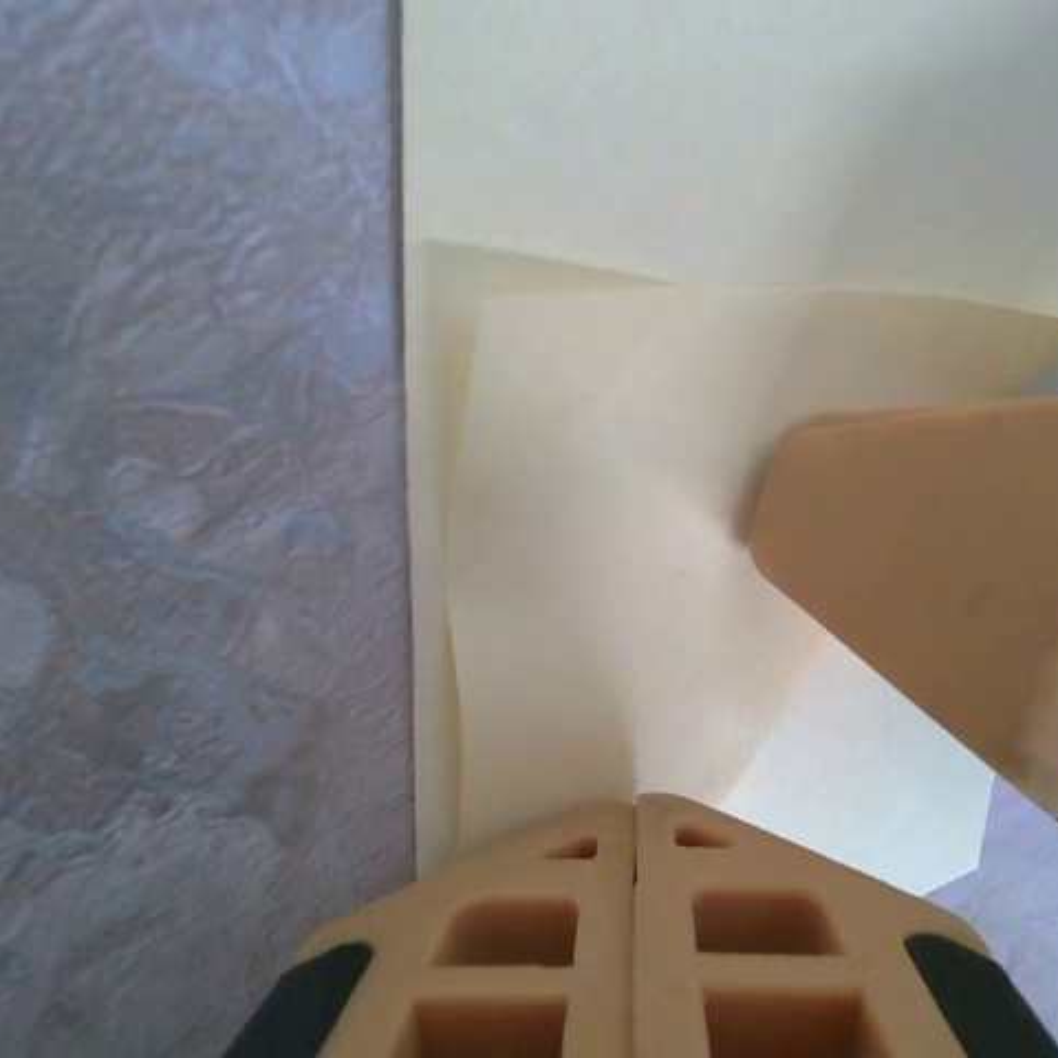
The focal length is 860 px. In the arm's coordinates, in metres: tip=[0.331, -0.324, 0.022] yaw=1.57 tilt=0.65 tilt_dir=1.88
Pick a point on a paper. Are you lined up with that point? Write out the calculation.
Paper: at (765, 155)
Where the gripper would land if it went straight down: (614, 822)
Error right in the image ≈ 0.016 m
Error up in the image ≈ 0.070 m
Image right, in the arm's axes = (cos(yaw), sin(yaw)) = (cos(1.57), sin(1.57)) = (0.001, 1.000)
Image up, in the arm's axes = (-sin(yaw), cos(yaw)) = (-1.000, 0.001)
Move = error right * image right + error up * image up = 0.016 * (0.001, 1.000) + 0.070 * (-1.000, 0.001) = (-0.070, 0.016) m
Target = tip + move = (0.331, -0.324) + (-0.070, 0.016) = (0.261, -0.308) m
Length of the move = sqrt((-0.070)^2 + 0.016^2) = 0.072 m
Lined up (within 0.02 m)? 0.072 >= 0.02, so no
